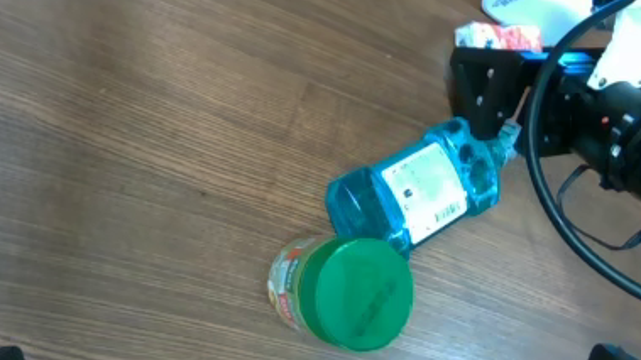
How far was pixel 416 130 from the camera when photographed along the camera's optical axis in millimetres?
443

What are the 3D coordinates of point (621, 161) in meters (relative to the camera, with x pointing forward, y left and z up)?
(0.335, -0.183, 0.011)

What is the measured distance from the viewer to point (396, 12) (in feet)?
1.462

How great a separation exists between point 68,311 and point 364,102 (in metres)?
0.253

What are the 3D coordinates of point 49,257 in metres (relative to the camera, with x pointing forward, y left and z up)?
(0.327, 0.164, -0.047)

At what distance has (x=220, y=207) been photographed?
0.372 meters

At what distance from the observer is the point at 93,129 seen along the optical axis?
34.4 centimetres

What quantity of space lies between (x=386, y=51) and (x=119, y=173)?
8.86 inches

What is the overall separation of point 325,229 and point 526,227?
0.193m

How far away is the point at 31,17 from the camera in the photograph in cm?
33.4

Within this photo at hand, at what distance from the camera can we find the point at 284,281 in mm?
345

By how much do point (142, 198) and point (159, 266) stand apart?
45 mm

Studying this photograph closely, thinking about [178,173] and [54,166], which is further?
[178,173]

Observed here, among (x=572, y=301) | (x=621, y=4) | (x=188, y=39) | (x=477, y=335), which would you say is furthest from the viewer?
(x=572, y=301)

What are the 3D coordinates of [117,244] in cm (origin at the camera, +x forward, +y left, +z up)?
(34.3, 12.8, -4.0)

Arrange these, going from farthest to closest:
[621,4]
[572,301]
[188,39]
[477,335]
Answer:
[572,301], [477,335], [188,39], [621,4]

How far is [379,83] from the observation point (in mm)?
433

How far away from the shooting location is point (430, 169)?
0.403m

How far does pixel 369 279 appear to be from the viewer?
1.043 ft

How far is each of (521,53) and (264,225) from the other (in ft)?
0.672

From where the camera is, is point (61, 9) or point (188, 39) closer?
point (61, 9)

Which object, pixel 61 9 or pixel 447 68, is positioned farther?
pixel 447 68
